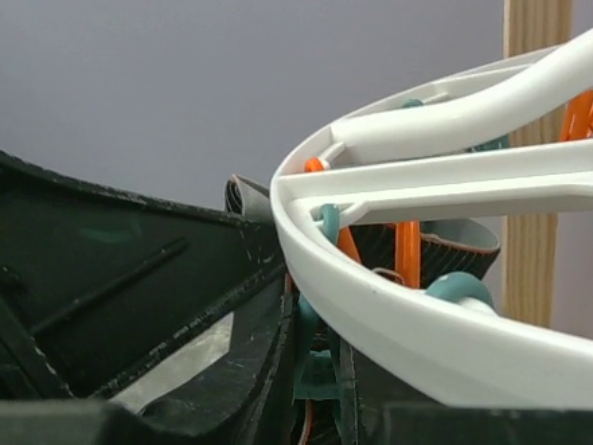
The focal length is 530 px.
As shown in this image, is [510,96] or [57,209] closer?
[57,209]

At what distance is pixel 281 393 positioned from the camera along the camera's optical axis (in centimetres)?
8.2

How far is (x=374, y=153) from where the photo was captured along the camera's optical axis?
0.201m

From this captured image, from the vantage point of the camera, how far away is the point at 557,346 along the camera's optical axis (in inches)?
2.71

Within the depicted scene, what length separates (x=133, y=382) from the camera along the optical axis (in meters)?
0.132

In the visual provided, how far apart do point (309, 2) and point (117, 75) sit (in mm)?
284

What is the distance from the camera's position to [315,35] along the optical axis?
0.556 m

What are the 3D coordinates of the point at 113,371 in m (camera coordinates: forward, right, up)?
(0.134, -0.046, -0.037)

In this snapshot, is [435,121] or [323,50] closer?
[435,121]

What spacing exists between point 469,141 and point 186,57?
0.521 meters

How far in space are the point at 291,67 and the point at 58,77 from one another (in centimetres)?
34.5

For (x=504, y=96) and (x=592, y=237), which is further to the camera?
(x=592, y=237)

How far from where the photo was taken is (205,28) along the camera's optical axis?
607 millimetres

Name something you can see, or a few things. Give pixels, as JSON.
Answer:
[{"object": "teal clothespin", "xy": [316, 370]}]

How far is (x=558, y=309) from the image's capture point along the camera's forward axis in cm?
58.2

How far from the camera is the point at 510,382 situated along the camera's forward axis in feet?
0.243

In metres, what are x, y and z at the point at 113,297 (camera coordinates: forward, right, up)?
(0.139, -0.047, -0.020)

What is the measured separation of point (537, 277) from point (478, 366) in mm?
469
